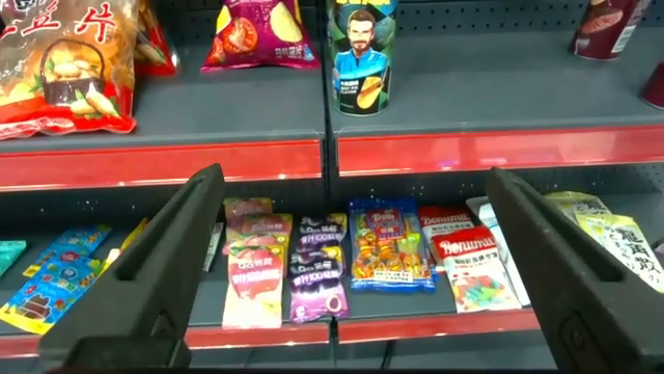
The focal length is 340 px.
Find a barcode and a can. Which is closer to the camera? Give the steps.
Barcode: at (626, 34), depth ≈ 46.0 cm
Can: at (360, 19), depth ≈ 31.1 cm
Depths: 31.1 < 46.0
Closer: can
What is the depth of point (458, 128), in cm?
34.6
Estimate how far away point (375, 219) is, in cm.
75.6
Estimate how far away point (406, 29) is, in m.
0.57
